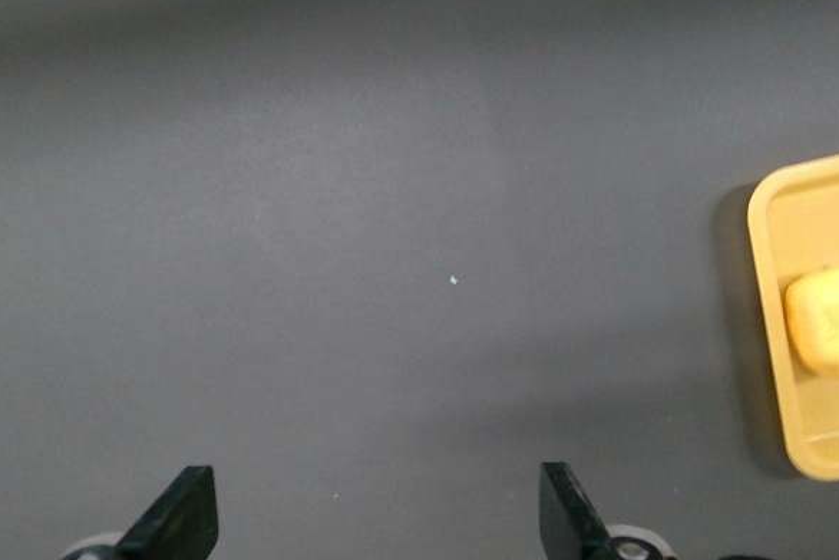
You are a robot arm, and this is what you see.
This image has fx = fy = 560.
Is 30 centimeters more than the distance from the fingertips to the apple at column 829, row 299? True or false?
False
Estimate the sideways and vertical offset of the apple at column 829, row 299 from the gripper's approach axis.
Right 33.3 centimeters and up 3.2 centimeters
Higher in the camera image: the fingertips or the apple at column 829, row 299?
The apple at column 829, row 299
